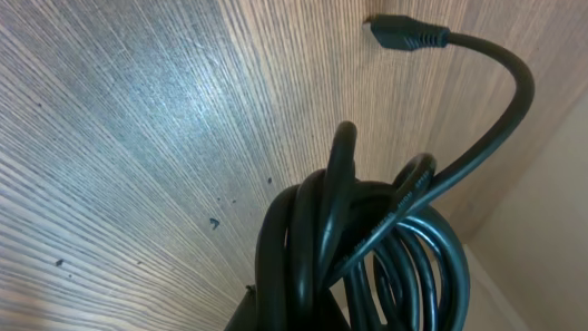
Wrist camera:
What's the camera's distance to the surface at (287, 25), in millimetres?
192 mm, roughly.
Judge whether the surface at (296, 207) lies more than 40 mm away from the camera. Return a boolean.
True
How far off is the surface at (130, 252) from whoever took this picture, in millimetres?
Its depth is about 290 mm.
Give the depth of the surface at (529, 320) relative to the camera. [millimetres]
Around 782 mm.
